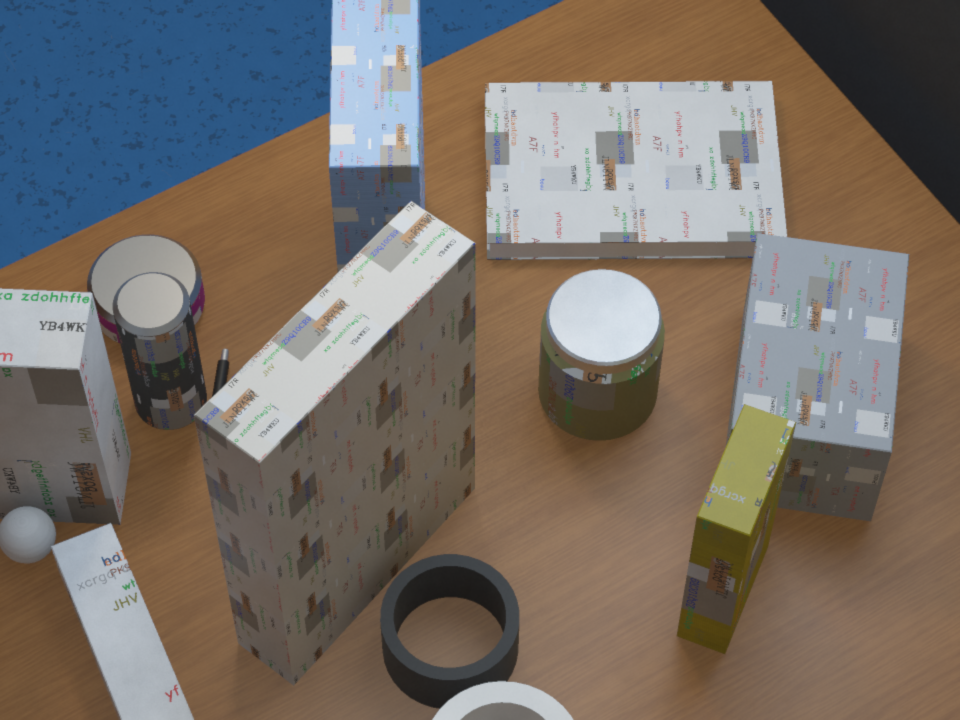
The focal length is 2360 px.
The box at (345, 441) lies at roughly 4.7 feet from the camera.
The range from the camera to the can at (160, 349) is 5.3 feet.
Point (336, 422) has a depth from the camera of 4.6 feet.
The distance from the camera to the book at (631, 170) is 6.0 feet.
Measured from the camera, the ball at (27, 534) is 5.3 feet away.
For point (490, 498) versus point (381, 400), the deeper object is point (490, 498).
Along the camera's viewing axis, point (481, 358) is 5.7 feet out.
